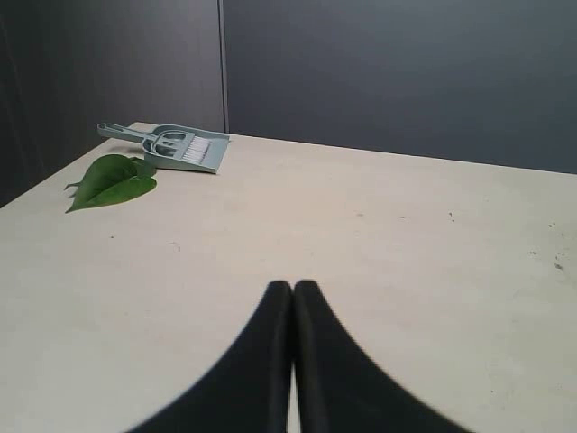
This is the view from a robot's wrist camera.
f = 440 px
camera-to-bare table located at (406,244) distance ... 473 millimetres
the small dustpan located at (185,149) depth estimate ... 634 millimetres
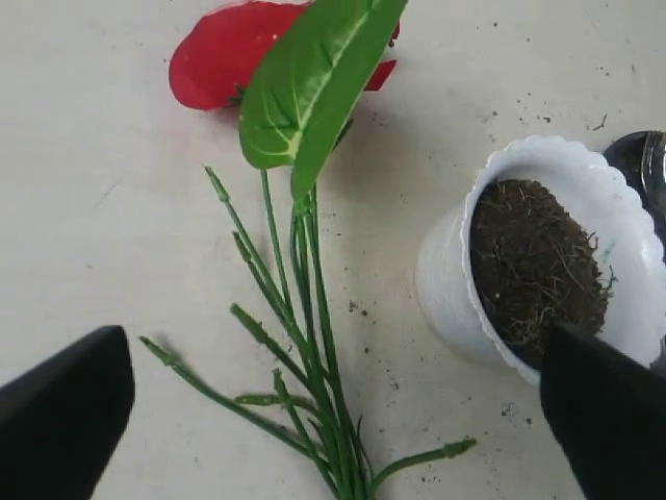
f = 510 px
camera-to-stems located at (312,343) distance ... 261 millimetres
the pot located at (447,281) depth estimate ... 244 millimetres
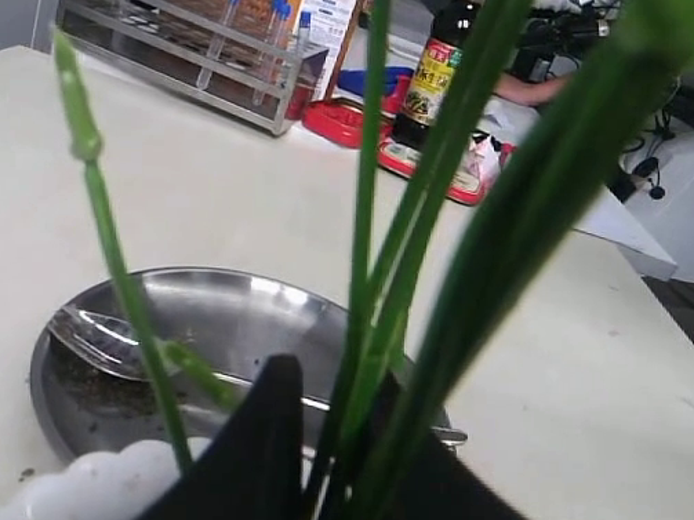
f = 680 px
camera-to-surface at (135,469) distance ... 174 millimetres
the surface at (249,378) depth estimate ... 346 millimetres
